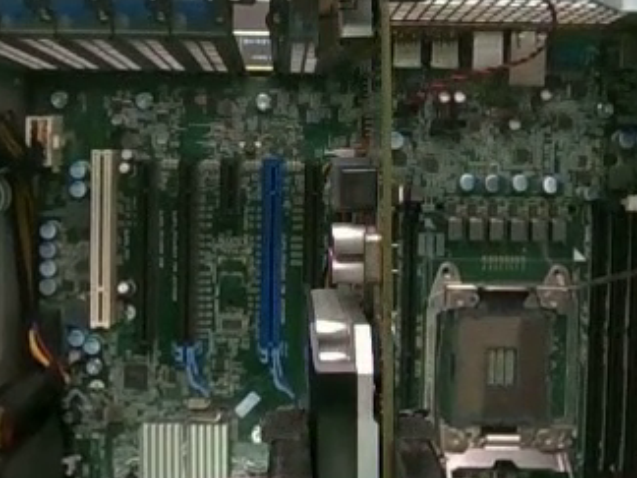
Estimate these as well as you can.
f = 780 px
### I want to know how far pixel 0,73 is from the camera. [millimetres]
I'd estimate 340 mm.

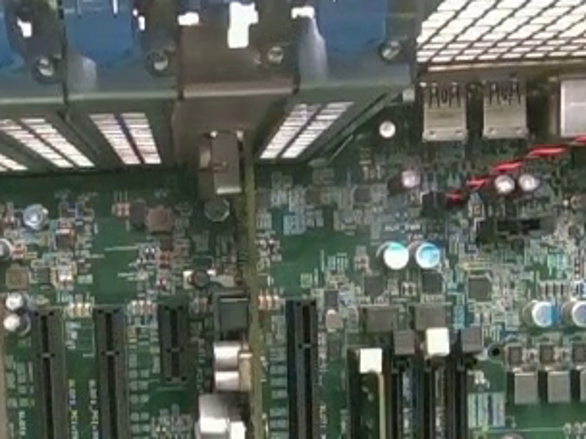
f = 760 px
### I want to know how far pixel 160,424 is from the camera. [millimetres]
I'd estimate 237 mm.

